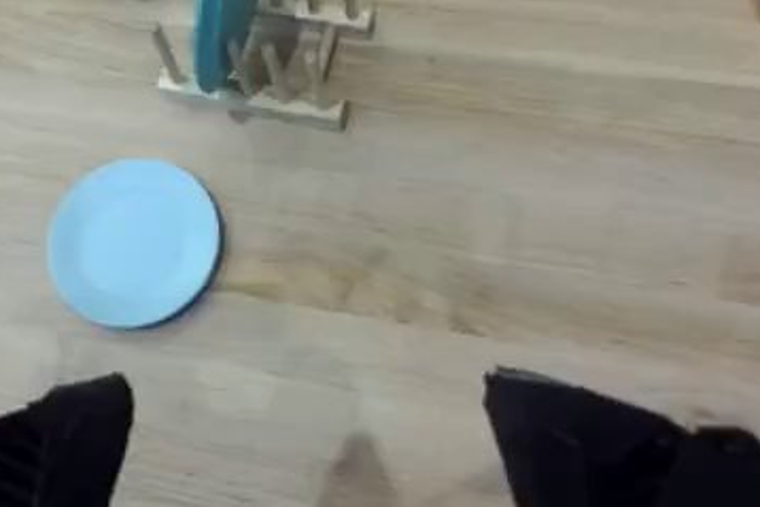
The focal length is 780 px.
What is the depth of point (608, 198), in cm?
47.1
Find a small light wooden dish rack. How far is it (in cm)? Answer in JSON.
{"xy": [268, 92], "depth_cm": 50.3}
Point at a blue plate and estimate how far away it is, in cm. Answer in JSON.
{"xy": [136, 219], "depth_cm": 50.7}
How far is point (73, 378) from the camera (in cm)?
49.3
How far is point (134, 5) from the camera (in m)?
0.549
